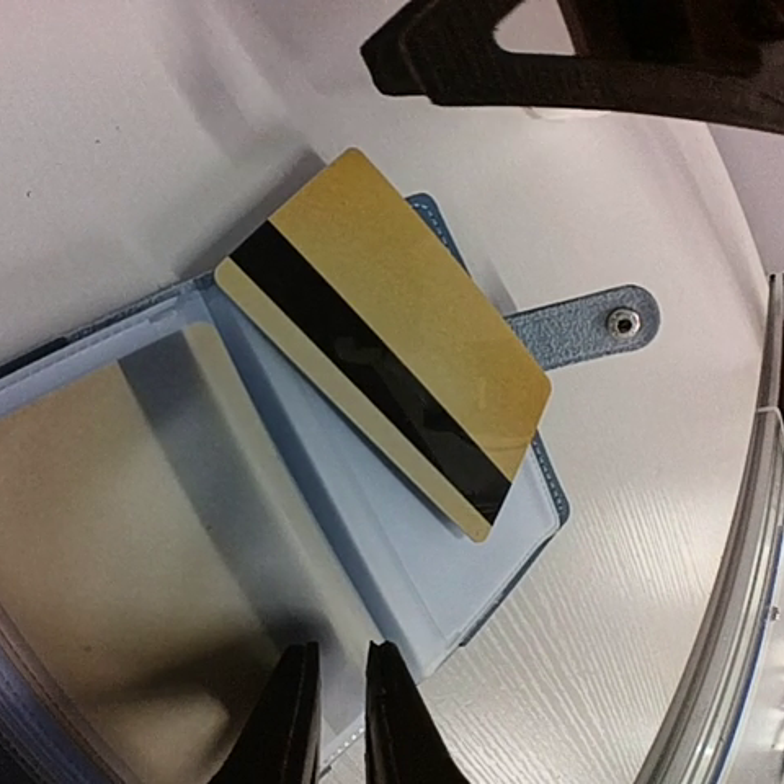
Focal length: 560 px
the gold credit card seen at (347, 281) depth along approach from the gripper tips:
5.3 cm
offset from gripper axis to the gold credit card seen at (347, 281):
0.1 cm to the right, 5.7 cm up
